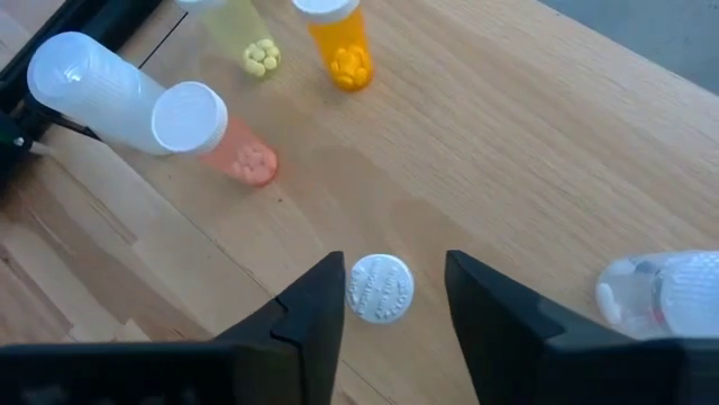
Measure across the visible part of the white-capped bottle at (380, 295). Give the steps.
True size ≈ 1.9 cm
Endpoints: (380, 254), (380, 323)
Apparent size = 323 − 254 = 69 px
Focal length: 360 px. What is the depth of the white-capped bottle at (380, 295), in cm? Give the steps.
Depth = focal length × true size ÷ apparent size = 360 × 1.9 ÷ 69 = 9.9 cm
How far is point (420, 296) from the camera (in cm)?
16.5
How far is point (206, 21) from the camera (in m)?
0.151
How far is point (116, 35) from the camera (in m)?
0.394
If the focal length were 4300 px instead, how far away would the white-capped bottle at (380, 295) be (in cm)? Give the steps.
Depth = focal length × true size ÷ apparent size = 4300 × 1.9 ÷ 69 = 118.4 cm
